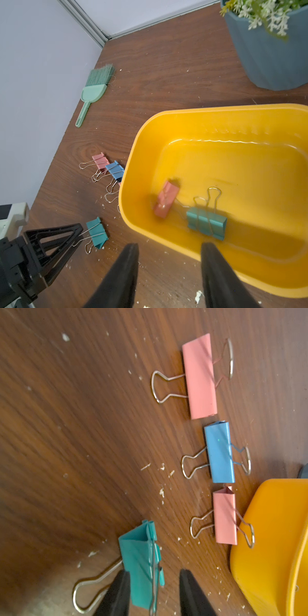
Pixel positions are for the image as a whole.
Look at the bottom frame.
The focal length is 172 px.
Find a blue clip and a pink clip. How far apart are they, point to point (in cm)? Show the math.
Blue clip: at (219, 451), depth ~ 15.6 cm
Pink clip: at (199, 376), depth ~ 13.2 cm
Offset across the image ~ 5.7 cm
Depth offset = 15.6 - 13.2 = 2.4 cm
Total distance = sqrt(offset across the image**2 + depth offset**2) = sqrt(5.7**2 + 2.4**2) = 6.2 cm
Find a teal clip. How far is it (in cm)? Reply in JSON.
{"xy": [140, 564], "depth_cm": 11.5}
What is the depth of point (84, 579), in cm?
10.6
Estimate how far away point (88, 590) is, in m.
0.108
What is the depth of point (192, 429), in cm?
15.3
